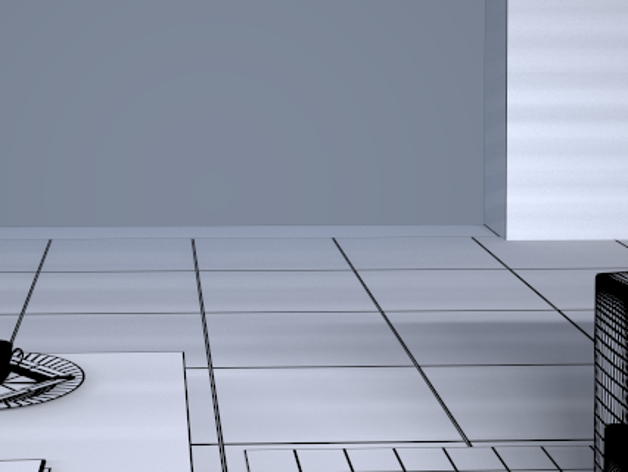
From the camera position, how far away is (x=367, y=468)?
318 centimetres

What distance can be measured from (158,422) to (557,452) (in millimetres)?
1351

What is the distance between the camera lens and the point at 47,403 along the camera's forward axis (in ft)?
7.74

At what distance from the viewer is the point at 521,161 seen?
5.68 m

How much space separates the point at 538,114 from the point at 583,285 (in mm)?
960

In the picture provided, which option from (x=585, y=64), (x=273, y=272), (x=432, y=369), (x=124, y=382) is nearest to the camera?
(x=124, y=382)

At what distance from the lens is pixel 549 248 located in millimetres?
5596

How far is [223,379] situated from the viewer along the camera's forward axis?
12.5 feet

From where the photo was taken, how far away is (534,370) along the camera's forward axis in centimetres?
395

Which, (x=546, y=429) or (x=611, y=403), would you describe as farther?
(x=546, y=429)

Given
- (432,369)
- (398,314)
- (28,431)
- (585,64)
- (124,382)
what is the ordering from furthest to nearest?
(585,64) → (398,314) → (432,369) → (124,382) → (28,431)

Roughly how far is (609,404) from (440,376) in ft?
3.92

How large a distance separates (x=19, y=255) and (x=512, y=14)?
2.29 m

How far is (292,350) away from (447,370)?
0.48 meters

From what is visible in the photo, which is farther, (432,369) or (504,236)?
(504,236)

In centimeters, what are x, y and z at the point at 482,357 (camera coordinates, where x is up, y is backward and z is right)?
(-35, -407, 50)

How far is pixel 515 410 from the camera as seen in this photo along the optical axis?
11.9 feet

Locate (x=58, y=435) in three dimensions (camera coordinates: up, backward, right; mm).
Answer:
(-322, -2208, -421)

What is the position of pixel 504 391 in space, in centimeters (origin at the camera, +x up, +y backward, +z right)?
(-41, -376, 52)

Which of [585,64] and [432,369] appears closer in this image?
[432,369]

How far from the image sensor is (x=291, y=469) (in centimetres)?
316

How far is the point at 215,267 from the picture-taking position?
16.8ft

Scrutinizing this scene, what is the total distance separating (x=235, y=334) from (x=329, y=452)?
1.03 meters
